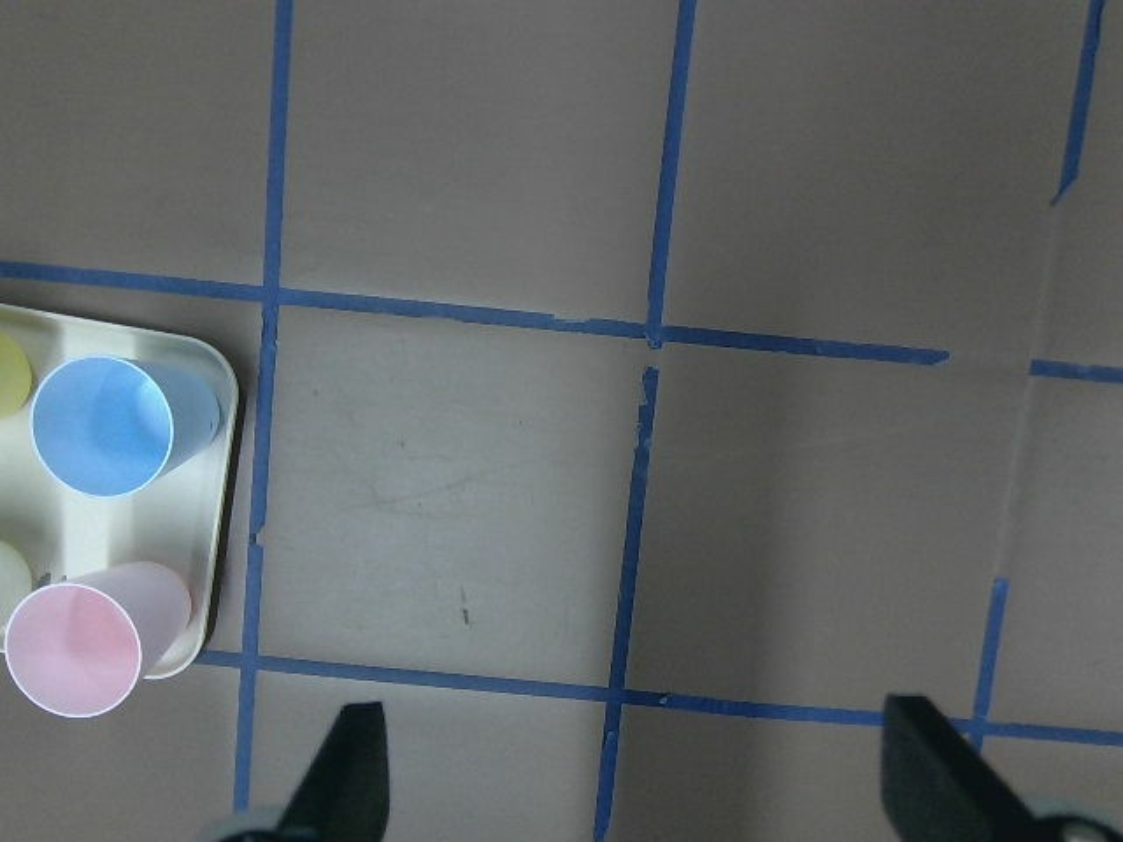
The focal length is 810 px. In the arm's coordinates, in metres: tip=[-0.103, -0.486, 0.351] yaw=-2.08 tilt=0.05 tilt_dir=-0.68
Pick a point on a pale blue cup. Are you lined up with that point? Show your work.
Pale blue cup: pixel (114, 421)
Where the gripper would land: (586, 475)
Gap right in the picture ≈ -0.282 m
Gap up in the picture ≈ 0.042 m
Picture right, in the arm's axes = (cos(yaw), sin(yaw)) = (cos(-2.08), sin(-2.08)) = (-0.487, -0.873)
Picture up, in the arm's axes = (-sin(yaw), cos(yaw)) = (0.873, -0.487)
Move = gap right × picture right + gap up × picture up = -0.282 × (-0.487, -0.873) + 0.042 × (0.873, -0.487) = (0.174, 0.226) m
Target = tip + move = (-0.103, -0.486) + (0.174, 0.226) = (0.071, -0.260) m
Distance to move = √(0.174² + 0.226²) = 0.285 m
Lined up (within 0.02 m)? 0.285 ≥ 0.02, so no
